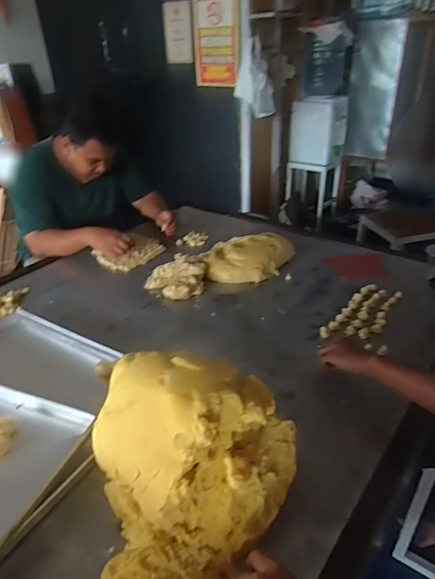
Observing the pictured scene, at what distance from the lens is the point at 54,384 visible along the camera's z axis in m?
0.95

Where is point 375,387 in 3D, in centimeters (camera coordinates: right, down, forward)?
(30.4, 18.8, 78.2)

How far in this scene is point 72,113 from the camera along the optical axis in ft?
4.26

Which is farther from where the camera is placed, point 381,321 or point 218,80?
point 218,80

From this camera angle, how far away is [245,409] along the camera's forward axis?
55.8 cm

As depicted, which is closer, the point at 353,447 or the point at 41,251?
the point at 353,447

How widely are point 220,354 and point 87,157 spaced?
849mm

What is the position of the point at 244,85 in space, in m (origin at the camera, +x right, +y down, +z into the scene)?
(0.164, -1.255, 2.492)

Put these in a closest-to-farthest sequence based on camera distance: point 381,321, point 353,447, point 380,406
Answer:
point 353,447 → point 380,406 → point 381,321

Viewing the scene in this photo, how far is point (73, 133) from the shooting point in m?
1.32

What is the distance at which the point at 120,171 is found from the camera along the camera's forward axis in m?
1.56

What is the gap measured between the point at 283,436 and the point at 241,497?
0.11 metres

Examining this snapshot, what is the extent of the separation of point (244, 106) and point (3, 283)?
1899 millimetres

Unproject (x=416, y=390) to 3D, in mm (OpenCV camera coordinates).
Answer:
(322, 164, 658)

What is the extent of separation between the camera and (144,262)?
1.28 meters

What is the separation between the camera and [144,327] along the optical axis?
1.03 meters

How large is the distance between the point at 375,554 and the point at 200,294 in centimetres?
87.3

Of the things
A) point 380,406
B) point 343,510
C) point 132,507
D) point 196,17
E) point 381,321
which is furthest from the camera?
point 196,17

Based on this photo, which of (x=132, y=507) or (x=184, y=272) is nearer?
(x=132, y=507)

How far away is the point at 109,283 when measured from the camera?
1.05 meters

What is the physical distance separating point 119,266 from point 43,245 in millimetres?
263

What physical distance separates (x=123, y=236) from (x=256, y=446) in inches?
34.21

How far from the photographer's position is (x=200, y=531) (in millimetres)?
536
